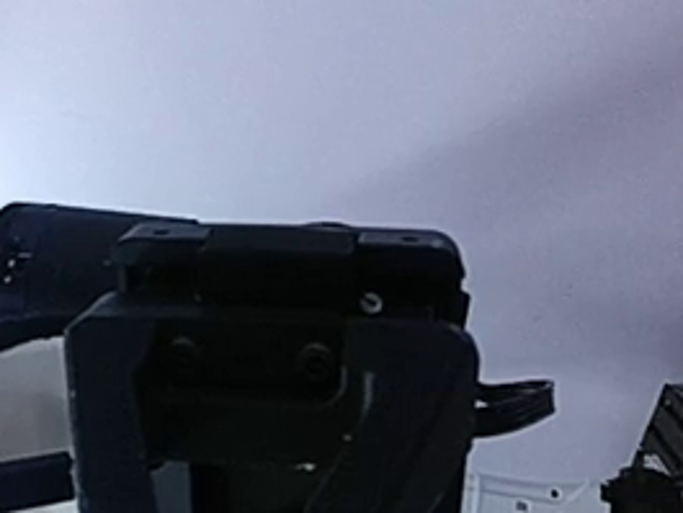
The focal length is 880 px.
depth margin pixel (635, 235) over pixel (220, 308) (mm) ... 616
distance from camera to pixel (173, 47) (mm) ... 697
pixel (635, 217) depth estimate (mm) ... 760
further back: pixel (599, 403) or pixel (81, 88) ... pixel (599, 403)
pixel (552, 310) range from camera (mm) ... 784
